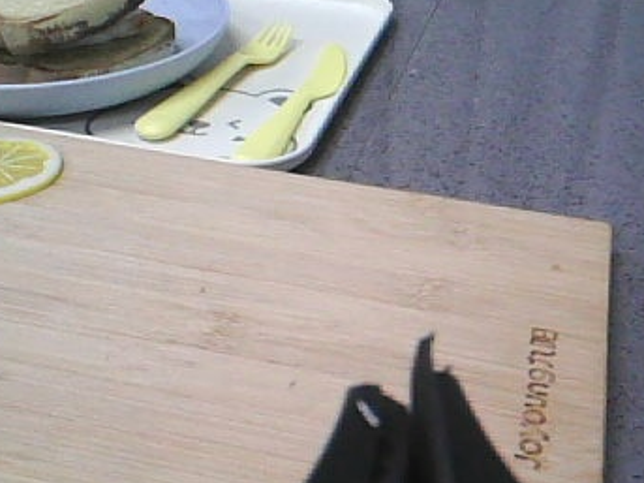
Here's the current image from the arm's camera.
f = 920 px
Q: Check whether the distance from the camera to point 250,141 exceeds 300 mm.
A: Yes.
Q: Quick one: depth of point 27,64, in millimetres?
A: Roughly 510 mm from the viewpoint.
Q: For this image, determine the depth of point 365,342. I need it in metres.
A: Roughly 0.346 m from the viewpoint.
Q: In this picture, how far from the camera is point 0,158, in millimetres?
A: Roughly 446 mm from the viewpoint.
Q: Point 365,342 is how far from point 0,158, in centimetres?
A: They're about 20.9 cm apart.
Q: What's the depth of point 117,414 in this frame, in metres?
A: Depth: 0.317 m.
